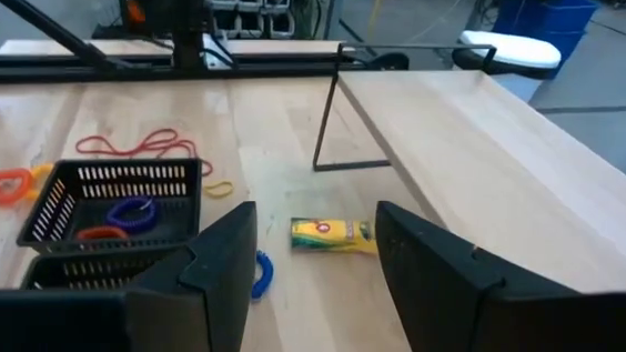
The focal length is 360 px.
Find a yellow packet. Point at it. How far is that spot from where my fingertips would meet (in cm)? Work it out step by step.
Where the fingertips would meet: pixel (315, 215), depth ≈ 10.9 cm
Yellow packet: pixel (333, 234), depth ≈ 38.6 cm
Ahead = object depth − fingertip depth = 38.6 − 10.9 = 27.7 cm
Right of the fingertips ≈ 4.7 cm
Down from the fingertips ≈ 6.9 cm
Distance = √(ahead² + right² + down²) = √(27.7² + 4.7² + 6.9²) = 28.9 cm
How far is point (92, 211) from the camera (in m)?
0.404
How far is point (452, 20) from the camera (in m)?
3.454
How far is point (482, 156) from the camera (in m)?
0.308
